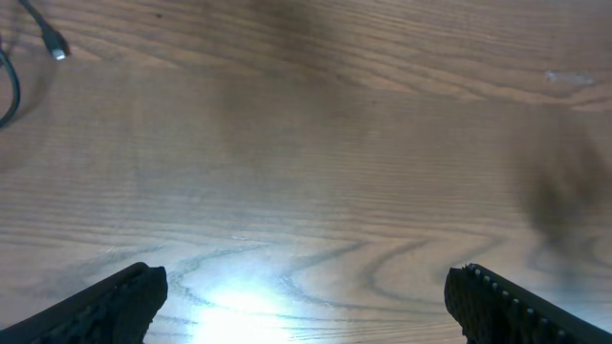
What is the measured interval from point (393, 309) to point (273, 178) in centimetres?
21.0

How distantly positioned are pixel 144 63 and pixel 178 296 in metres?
0.237

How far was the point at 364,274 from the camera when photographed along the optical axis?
0.358m

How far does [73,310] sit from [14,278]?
0.311 meters

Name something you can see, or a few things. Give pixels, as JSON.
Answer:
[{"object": "cables", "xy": [53, 40]}]

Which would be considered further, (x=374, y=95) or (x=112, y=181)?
(x=374, y=95)

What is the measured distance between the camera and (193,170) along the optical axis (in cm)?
31.8

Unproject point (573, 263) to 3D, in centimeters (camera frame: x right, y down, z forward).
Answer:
(36.9, 12.7, 42.9)

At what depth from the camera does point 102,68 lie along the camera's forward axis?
0.302 metres

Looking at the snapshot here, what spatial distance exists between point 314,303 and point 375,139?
200 millimetres

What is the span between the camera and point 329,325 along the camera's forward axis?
0.346 metres

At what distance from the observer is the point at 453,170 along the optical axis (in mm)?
390

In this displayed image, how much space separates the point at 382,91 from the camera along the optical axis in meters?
0.371

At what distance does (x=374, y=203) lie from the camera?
36.4 centimetres

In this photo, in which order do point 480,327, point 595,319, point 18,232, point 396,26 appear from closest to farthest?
point 480,327, point 18,232, point 396,26, point 595,319

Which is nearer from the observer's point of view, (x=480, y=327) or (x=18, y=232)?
(x=480, y=327)

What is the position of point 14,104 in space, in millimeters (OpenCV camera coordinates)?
(-270, -62, 283)

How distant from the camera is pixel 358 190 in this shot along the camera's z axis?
0.359 metres
